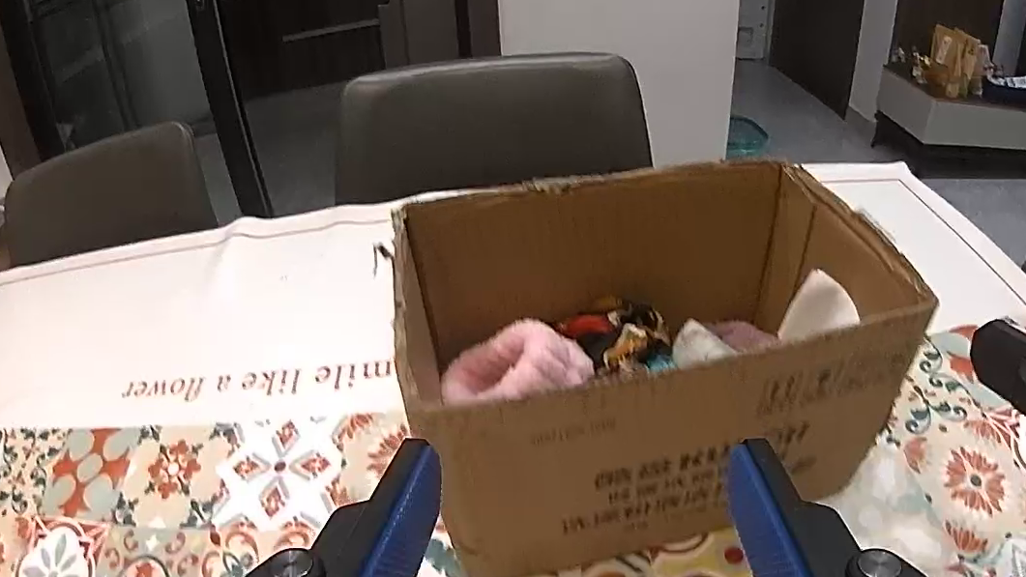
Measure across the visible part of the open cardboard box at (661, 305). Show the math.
Physical size ≈ 20.4 cm
Edge pixels: (637, 169), (703, 535)
Size in the image = √((703 − 637)² + (535 − 169)²) = 372 px
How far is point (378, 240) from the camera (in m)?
0.56
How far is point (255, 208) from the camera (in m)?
1.53
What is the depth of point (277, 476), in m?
0.34
